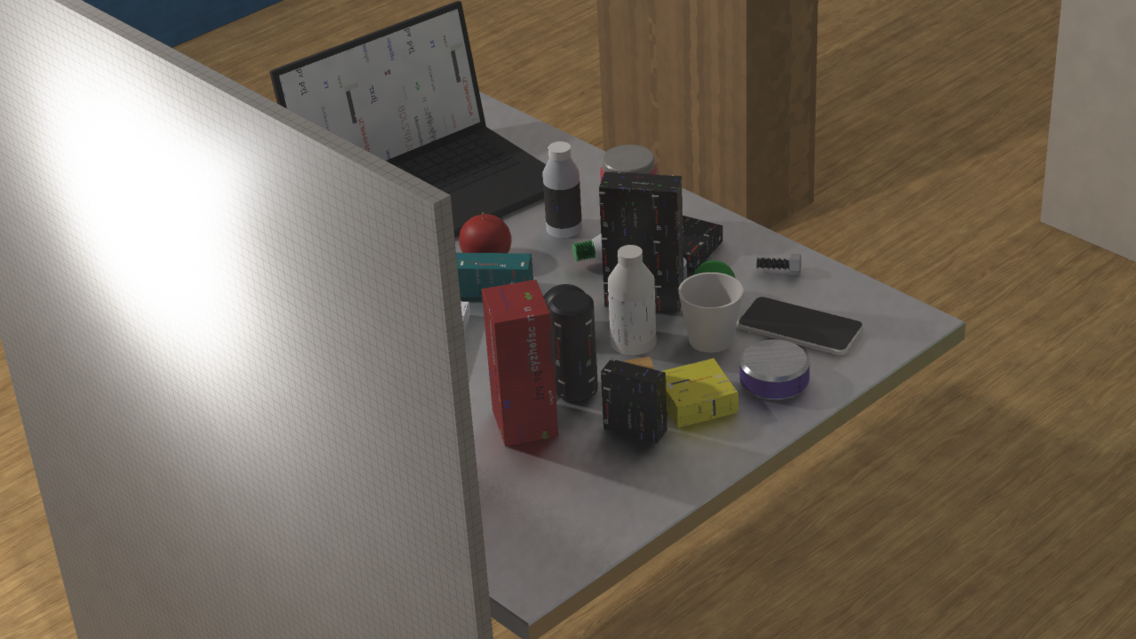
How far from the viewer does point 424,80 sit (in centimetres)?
294.8

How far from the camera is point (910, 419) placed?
3.644 m

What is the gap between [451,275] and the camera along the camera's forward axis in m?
1.851

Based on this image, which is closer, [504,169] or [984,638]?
[504,169]

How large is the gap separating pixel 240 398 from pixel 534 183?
0.751 m

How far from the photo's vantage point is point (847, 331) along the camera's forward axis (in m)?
2.563

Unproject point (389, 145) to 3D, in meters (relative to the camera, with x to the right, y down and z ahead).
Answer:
(-0.257, -0.251, 2.941)

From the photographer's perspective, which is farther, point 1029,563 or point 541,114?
point 541,114

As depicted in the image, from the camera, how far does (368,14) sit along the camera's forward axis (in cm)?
508.4

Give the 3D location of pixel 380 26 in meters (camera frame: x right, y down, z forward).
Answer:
(-0.462, -0.722, 5.028)

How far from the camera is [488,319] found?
7.752ft

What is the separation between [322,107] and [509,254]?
1.266 feet

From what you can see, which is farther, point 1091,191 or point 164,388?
point 1091,191

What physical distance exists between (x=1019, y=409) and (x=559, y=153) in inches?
50.93

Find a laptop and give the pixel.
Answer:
(416, 111)

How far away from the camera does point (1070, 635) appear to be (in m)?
3.179

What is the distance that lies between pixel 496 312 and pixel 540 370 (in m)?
0.091

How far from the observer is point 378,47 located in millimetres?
2888
